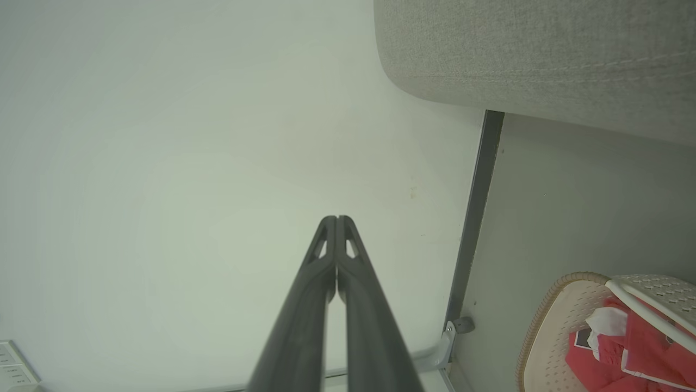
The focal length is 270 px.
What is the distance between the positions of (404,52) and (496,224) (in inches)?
20.97

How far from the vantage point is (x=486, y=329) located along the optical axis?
0.78 m

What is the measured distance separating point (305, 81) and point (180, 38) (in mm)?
223

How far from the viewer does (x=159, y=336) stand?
0.72m

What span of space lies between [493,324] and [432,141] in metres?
0.54

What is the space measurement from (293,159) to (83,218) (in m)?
0.46

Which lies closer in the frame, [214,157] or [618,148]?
[618,148]

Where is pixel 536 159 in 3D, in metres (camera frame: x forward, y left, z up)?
(0.550, -0.391, 0.119)

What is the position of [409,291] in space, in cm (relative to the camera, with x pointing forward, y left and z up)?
(83.2, -18.8, -23.1)

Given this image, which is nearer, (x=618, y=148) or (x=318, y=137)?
(x=618, y=148)

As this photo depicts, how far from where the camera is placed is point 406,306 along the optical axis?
86.1cm

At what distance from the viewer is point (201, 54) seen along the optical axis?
467 millimetres

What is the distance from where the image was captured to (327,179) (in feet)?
2.04

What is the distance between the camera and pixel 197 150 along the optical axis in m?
0.54

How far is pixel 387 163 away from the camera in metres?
0.63

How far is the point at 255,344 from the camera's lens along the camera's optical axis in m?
0.81

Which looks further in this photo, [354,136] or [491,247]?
[491,247]

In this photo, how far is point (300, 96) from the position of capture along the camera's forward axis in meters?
0.53

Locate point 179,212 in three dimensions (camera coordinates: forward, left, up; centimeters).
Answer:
(58.3, 37.4, 1.0)

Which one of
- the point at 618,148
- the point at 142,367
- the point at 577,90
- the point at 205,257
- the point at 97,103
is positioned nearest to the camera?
the point at 577,90

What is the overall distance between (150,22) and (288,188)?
0.38 metres

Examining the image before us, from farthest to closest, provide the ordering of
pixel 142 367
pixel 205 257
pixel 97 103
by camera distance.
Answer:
pixel 142 367 → pixel 205 257 → pixel 97 103

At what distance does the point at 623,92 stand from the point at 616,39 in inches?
1.14
